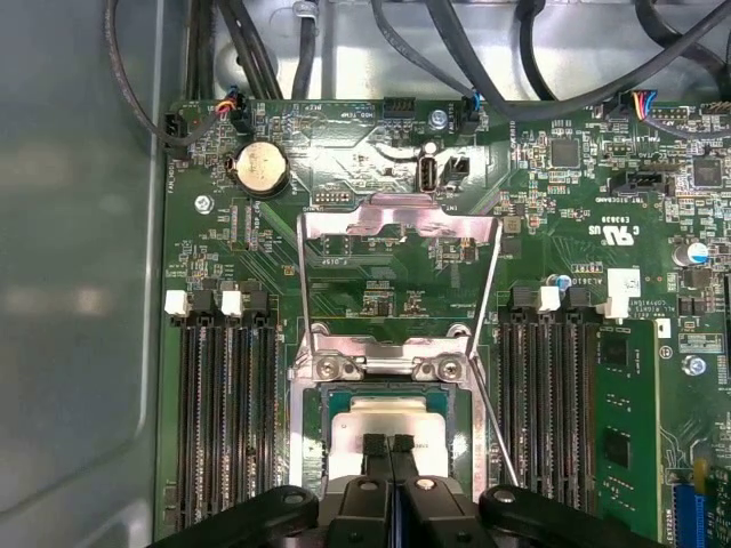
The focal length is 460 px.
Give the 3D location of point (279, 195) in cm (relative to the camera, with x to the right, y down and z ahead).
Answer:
(-3.4, -3.4, 18.3)

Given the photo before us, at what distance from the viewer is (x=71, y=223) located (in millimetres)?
130

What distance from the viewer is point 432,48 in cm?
20.1

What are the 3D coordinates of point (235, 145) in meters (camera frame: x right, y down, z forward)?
(-0.052, -0.055, 0.185)

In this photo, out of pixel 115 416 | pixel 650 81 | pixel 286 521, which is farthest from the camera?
pixel 650 81

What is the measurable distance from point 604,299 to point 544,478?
0.240 ft

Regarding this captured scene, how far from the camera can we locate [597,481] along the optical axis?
166 millimetres

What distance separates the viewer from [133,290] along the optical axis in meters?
0.165

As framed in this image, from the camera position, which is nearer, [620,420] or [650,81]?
[620,420]

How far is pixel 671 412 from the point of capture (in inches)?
6.91

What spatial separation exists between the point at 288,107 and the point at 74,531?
6.43 inches

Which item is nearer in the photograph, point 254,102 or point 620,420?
point 620,420

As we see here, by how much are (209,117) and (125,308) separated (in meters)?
0.076

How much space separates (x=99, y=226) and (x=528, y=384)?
16.2 centimetres

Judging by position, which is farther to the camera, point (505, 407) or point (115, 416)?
point (505, 407)

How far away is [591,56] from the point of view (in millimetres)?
200

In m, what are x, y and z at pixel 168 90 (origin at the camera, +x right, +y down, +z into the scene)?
(-0.080, -0.078, 0.186)

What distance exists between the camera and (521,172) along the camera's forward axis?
183 millimetres

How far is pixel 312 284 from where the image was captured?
0.591ft

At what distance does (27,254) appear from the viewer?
11.3 cm

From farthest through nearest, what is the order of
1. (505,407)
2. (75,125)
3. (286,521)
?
1. (505,407)
2. (75,125)
3. (286,521)

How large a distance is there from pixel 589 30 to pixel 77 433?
9.99 inches

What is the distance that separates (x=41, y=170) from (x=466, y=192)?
0.142 meters
